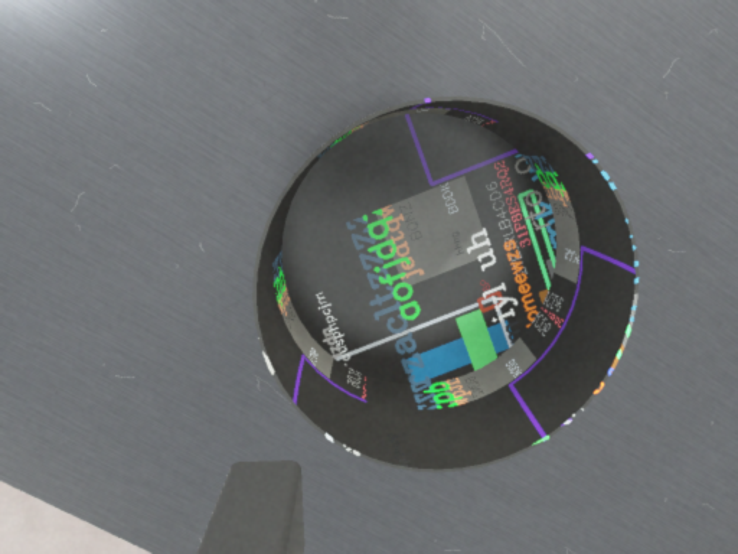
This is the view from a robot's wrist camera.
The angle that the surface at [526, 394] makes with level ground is 87 degrees.
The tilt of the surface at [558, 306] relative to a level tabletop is 85 degrees.
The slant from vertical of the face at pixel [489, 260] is 90 degrees.
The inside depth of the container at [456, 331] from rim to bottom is 0.072 m.
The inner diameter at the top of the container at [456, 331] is 0.137 m.
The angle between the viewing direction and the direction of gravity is 15 degrees.
